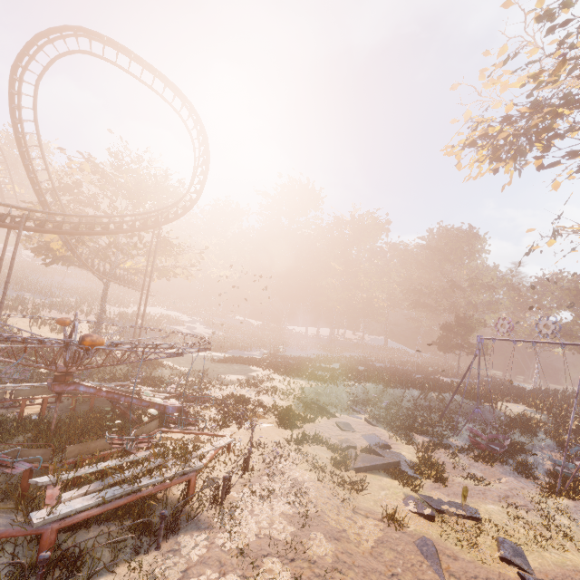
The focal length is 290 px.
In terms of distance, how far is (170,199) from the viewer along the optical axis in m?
34.9

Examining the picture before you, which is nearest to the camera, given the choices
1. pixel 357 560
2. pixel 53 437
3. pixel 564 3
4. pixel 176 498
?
pixel 357 560

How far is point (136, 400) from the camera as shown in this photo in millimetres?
12305

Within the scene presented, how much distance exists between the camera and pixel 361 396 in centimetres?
2439

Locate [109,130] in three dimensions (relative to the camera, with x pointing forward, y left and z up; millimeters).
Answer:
(31641, 19726, 17452)

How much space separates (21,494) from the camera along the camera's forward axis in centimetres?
726

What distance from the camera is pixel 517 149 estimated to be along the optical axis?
19453 mm

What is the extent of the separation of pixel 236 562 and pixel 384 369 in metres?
36.0

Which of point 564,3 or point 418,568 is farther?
point 564,3

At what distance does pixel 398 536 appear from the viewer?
7.96m

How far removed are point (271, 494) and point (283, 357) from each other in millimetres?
30485

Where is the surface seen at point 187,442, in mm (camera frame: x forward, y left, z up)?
(11406, 4046, -6006)

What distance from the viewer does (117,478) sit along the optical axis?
6918 mm

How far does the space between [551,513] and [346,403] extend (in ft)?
42.2

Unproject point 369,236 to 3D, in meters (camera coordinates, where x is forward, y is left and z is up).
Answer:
(71.75, -19.62, 13.12)

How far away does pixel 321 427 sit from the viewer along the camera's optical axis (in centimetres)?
1617

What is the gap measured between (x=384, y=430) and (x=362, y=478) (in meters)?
6.62

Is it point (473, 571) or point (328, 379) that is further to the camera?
point (328, 379)

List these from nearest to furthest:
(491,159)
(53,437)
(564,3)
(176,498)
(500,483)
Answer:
(176,498), (53,437), (500,483), (564,3), (491,159)

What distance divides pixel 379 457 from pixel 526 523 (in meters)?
4.82

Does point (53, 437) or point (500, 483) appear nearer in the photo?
point (53, 437)

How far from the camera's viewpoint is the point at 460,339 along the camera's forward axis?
4144cm

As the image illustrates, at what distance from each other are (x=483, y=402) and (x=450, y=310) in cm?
3368
